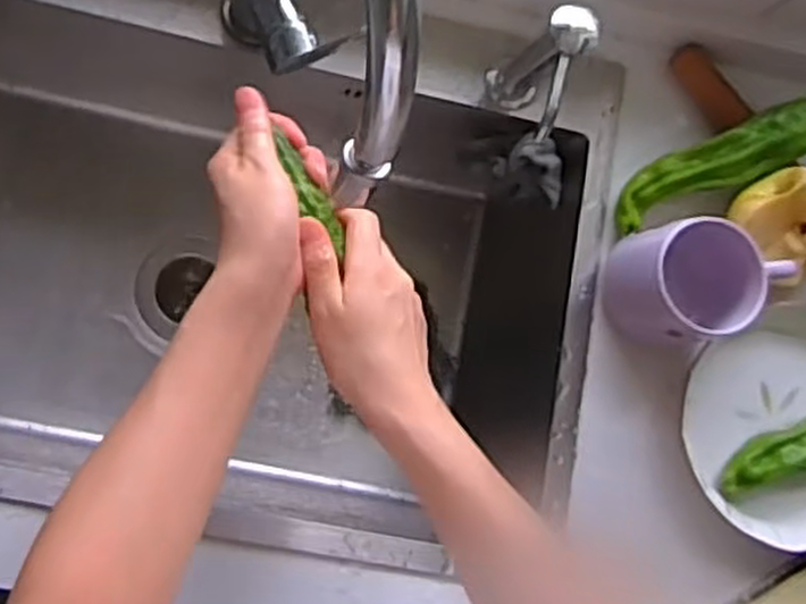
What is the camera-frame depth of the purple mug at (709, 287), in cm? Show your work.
Edges: (599, 299), (798, 268)
Actual size parallel to the image plane ≈ 15.8 cm
Size in pixels = √((798 - 599)² + (299 - 268)²) = 201 px
Focal length ≈ 870 px
Distance from the camera = focal length · actual size / size in pixels = 870 · 15.8 / 201 = 68.4 cm
